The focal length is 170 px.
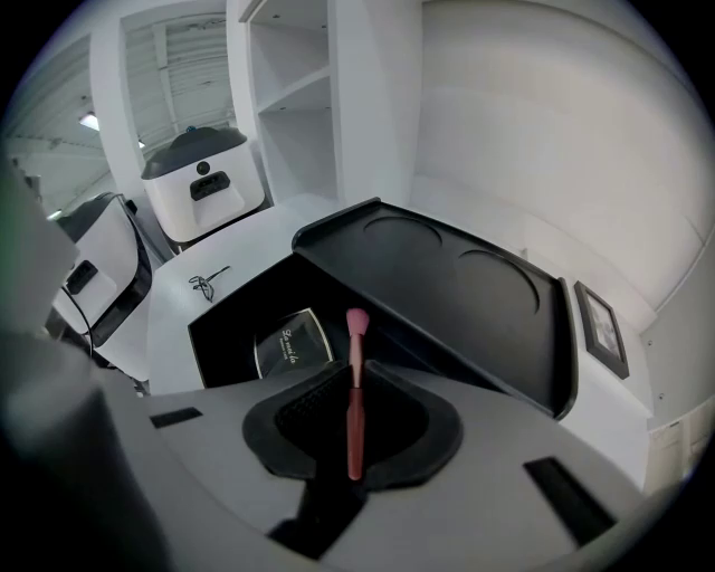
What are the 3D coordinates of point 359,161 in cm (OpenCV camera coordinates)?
(0.2, -17.4, 21.8)

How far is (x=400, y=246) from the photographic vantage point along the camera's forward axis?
15.4cm

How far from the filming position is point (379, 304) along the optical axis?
0.110 metres

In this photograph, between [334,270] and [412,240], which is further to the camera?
[412,240]

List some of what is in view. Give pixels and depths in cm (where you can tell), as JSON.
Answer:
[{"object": "box", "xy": [448, 291], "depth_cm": 11.5}, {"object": "pink makeup brush", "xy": [354, 391]}, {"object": "compact", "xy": [293, 342], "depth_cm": 13.3}]

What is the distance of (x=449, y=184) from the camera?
0.314 metres

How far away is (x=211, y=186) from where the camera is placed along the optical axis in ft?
1.632

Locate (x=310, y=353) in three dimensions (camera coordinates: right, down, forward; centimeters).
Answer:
(-3.9, 5.9, 12.8)

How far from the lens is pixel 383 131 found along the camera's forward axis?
0.712 ft

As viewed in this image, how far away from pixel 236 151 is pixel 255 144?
0.295 metres

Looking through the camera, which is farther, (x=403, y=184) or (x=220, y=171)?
(x=220, y=171)

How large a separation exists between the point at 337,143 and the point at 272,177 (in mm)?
273

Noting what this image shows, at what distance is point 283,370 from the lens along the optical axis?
0.383 feet

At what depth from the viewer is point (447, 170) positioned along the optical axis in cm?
30.1

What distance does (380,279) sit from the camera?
4.92 inches

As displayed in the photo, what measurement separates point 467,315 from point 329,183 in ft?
1.776

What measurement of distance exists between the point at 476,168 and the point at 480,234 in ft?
0.451

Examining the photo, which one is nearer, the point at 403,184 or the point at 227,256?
the point at 227,256
